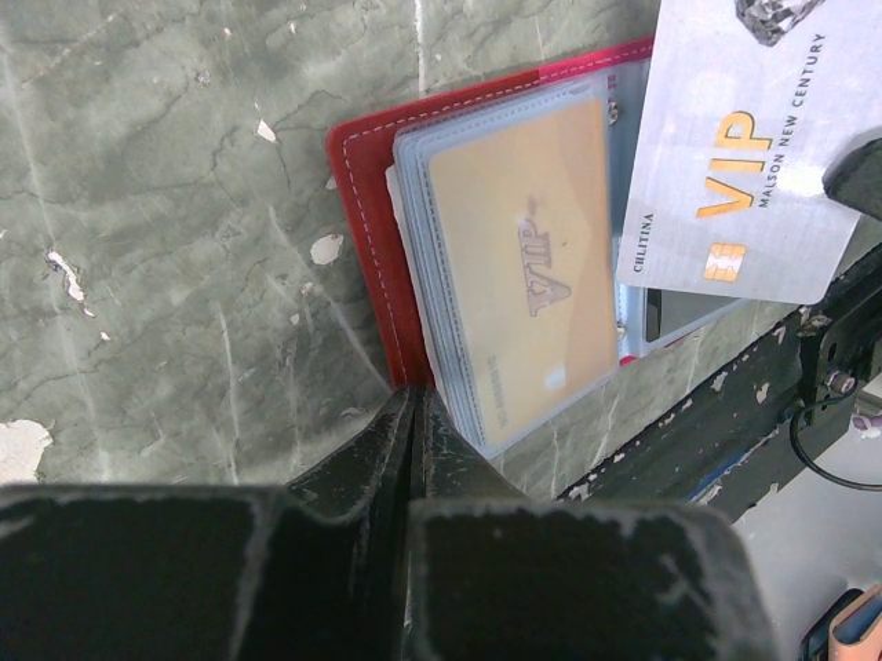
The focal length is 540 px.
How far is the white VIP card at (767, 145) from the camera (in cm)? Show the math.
True size ≈ 4.4 cm
Endpoints: (641, 124), (839, 158)
Size in the image = sqrt((839 - 641)^2 + (158 - 124)^2) = 201 px
Distance from the camera = focal length * true size / size in the image = 540 * 4.4 / 201 = 11.8 cm
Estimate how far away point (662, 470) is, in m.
0.241
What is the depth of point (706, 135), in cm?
12.6
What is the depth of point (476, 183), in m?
0.124
